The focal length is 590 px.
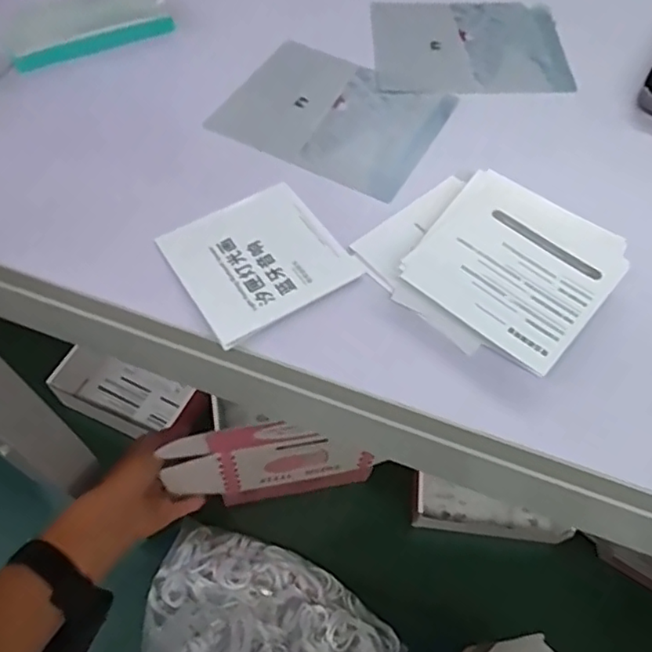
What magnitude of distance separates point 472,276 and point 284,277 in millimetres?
79

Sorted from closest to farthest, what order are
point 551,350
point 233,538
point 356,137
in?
point 551,350 < point 356,137 < point 233,538

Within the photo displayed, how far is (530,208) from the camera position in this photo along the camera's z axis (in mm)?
264

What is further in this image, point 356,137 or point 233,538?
point 233,538

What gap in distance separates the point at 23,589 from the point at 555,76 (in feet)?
1.49

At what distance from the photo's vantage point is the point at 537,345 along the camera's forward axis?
8.97 inches

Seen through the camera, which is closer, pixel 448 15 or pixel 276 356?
pixel 276 356

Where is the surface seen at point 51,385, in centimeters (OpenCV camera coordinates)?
(-31.0, 6.7, 66.8)

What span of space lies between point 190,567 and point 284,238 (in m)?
0.40

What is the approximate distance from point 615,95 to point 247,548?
0.48 meters

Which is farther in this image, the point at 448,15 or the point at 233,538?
the point at 233,538

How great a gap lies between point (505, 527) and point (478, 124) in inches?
18.84

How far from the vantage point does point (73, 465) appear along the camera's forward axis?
481 millimetres

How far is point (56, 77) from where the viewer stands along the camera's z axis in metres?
0.32

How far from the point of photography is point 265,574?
545 mm

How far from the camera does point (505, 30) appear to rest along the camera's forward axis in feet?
1.15

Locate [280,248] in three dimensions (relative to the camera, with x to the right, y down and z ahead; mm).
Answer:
(-20, -34, 262)

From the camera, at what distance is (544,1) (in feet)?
1.19

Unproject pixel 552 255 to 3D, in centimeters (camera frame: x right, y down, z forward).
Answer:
(9.6, -3.0, 25.1)

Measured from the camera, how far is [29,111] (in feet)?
1.06

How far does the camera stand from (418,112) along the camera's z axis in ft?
1.02

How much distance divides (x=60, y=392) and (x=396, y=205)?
0.55 metres

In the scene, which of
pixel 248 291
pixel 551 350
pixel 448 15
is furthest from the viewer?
pixel 448 15
